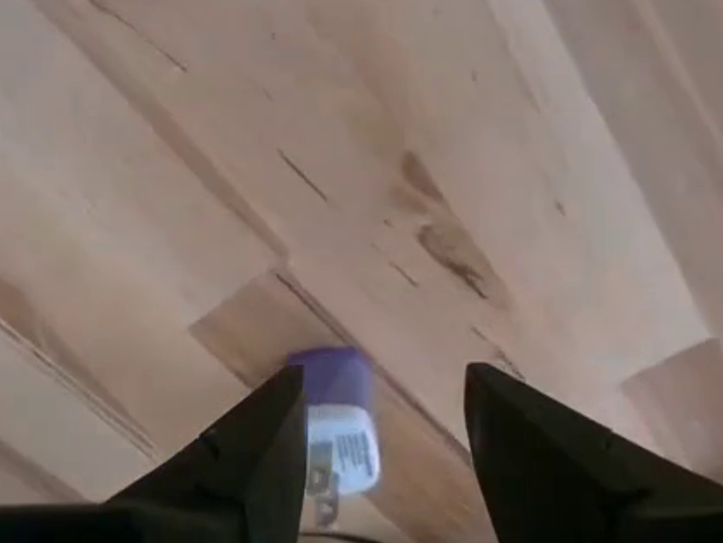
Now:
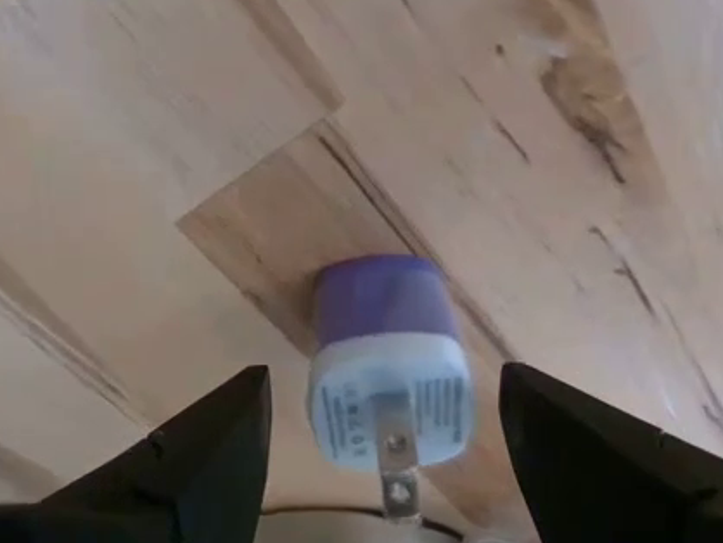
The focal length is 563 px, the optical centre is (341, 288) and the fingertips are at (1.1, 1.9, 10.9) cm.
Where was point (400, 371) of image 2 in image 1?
[330, 427]
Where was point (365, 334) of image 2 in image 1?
[311, 402]
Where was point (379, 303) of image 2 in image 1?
[323, 380]
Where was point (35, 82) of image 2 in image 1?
[100, 248]
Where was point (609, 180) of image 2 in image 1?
[476, 297]
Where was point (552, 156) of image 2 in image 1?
[432, 283]
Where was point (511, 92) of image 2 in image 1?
[399, 246]
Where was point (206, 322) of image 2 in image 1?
[206, 392]
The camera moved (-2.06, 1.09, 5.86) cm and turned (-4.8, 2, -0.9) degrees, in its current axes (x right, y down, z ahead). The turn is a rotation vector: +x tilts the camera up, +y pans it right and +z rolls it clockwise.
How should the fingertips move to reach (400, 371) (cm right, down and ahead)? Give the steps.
Match in image 1: (330, 427)
Lens distortion: small
Corrected for the turn = (330, 427) rotated by (4.8, -2, 0.9) degrees = (309, 378)
Disparity in x = 309 - 400 = -91 px
Pixels from centre = 309 - 341 = -32 px
Depth = (focal length * move right - pixels from centre * move ahead) / disparity = (563 * (-2.06) - (-32) * 5.86) / (-91) = (-1159.78 - (-187.52)) / (-91) = -972.26 / (-91) = 10.7 cm
Right of the camera = (x - centre x) * depth / focal length = (400 - 341) * 10.7 / 563 = 1.1 cm
Down from the camera = (y - centre y) * depth / focal length = (371 - 288) * 10.7 / 563 = 1.6 cm
Offset = (right, down, depth) - fingertips = (1.1, 1.6, 10.7) - (1.1, 1.9, 10.9) = (0.0, -0.3, -0.2) cm
If I closed now, would that point be between the fingertips? yes
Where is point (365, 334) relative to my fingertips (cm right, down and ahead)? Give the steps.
Match in image 1: (311, 402)
Lens distortion: small
Corrected for the turn = (311, 402) rotated by (4.8, -2, 0.9) degrees = (290, 353)
Disparity in x = 290 - 365 = -75 px
Pixels from centre = 290 - 341 = -51 px
Depth = (focal length * move right - pixels from centre * move ahead) / disparity = (563 * (-2.06) - (-51) * 5.86) / (-75) = (-1159.78 - (-298.86)) / (-75) = -860.92 / (-75) = 11.5 cm
Right of the camera = (x - centre x) * depth / focal length = (365 - 341) * 11.5 / 563 = 0.5 cm
Down from the camera = (y - centre y) * depth / focal length = (334 - 288) * 11.5 / 563 = 0.9 cm
Offset = (right, down, depth) - fingertips = (0.5, 0.9, 11.5) - (1.1, 1.9, 10.9) = (-0.6, -1.0, 0.6) cm
If I closed now, would that point be between the fingertips? maybe
